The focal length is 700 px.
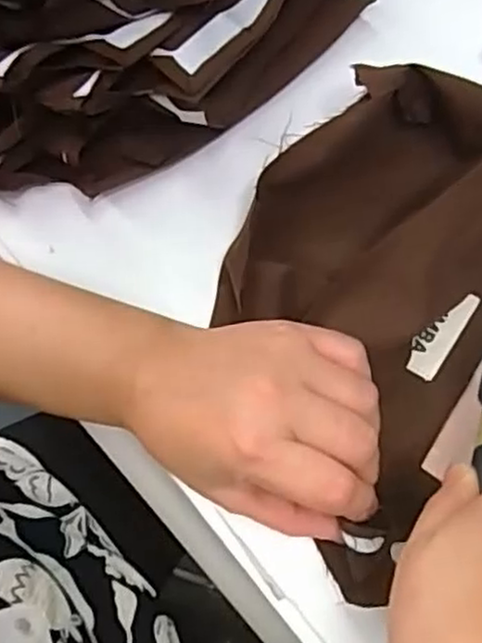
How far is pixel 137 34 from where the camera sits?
1.205 ft

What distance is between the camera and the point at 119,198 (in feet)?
1.378

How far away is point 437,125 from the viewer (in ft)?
1.294

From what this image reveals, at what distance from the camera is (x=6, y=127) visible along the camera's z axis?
14.83 inches

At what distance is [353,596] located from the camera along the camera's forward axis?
32.0cm

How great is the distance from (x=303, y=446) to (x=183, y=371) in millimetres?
66

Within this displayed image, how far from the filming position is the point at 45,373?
1.160 feet

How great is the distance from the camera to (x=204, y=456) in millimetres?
312

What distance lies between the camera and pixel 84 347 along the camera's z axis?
1.153 feet

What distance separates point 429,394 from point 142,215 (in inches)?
7.64

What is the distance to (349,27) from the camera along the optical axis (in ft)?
1.506

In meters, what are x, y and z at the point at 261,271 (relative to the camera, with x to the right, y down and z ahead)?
(0.013, -0.028, 0.381)

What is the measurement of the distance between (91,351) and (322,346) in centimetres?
11.3

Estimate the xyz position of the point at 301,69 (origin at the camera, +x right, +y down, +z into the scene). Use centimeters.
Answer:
(4.2, -16.7, 45.1)

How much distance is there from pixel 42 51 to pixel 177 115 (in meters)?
0.079

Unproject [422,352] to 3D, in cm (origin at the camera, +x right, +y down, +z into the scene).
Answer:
(10.2, 1.6, 38.2)
